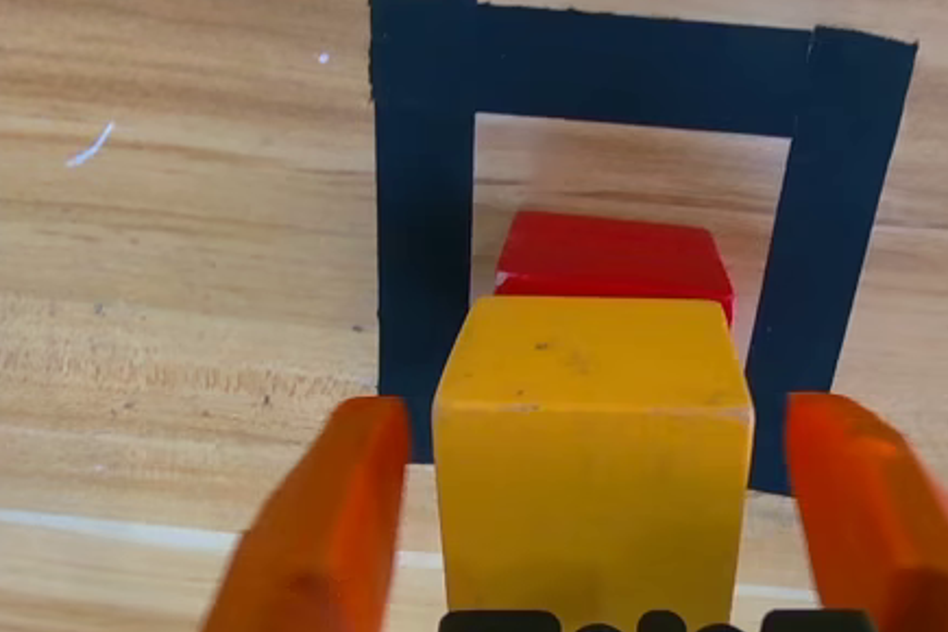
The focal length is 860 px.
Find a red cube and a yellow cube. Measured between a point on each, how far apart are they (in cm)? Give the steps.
Red cube: at (561, 256), depth: about 15.2 cm
Yellow cube: at (591, 415), depth: about 11.0 cm
Difference across the image: about 2.7 cm
Depth difference = 15.2 - 11.0 = 4.2 cm
Distance = sqrt(difference across the image^2 + depth difference^2) = sqrt(2.7^2 + 4.2^2) = 5.0 cm
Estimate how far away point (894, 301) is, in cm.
18.1
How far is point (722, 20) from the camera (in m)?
0.16
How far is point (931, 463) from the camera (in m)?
0.20
